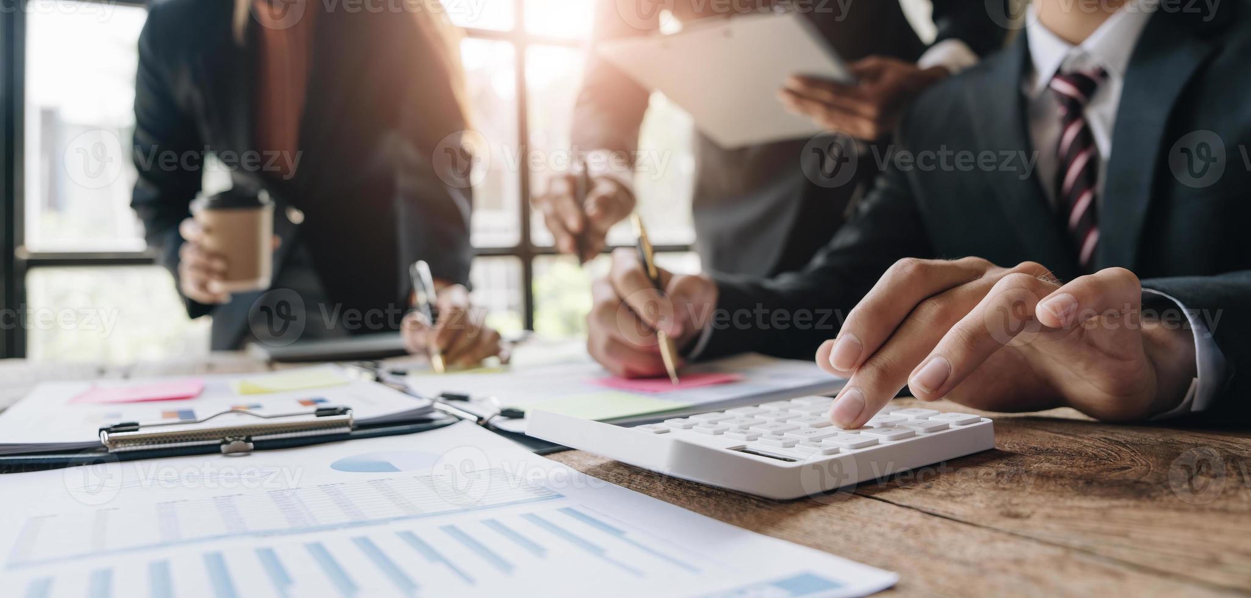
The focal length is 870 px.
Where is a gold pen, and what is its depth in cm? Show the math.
Location: (656, 282)
Edges: (637, 214), (676, 384)
Size in pixels = sqrt((676 - 637)^2 + (384 - 214)^2) = 174 px
True size ≈ 11.9 cm
Depth = focal length * true size / size in pixels = 870 * 11.9 / 174 = 59.5 cm
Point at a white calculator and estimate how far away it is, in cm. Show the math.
Location: (777, 445)
Edges: (526, 431), (991, 445)
Size in pixels = sqrt((991 - 526)^2 + (445 - 431)^2) = 465 px
True size ≈ 19.1 cm
Depth = focal length * true size / size in pixels = 870 * 19.1 / 465 = 35.7 cm
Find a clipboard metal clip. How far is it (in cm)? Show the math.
Location: (226, 432)
Edges: (100, 439), (353, 419)
Size in pixels = sqrt((353 - 100)^2 + (439 - 419)^2) = 254 px
True size ≈ 12.4 cm
Depth = focal length * true size / size in pixels = 870 * 12.4 / 254 = 42.5 cm
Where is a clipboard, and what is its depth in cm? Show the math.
Location: (733, 74)
Edges: (595, 52), (854, 79)
Size in pixels = sqrt((854 - 595)^2 + (79 - 52)^2) = 260 px
True size ≈ 24.9 cm
Depth = focal length * true size / size in pixels = 870 * 24.9 / 260 = 83.3 cm
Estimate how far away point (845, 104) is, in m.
0.840
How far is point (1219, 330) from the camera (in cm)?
43.2
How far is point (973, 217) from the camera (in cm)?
72.4
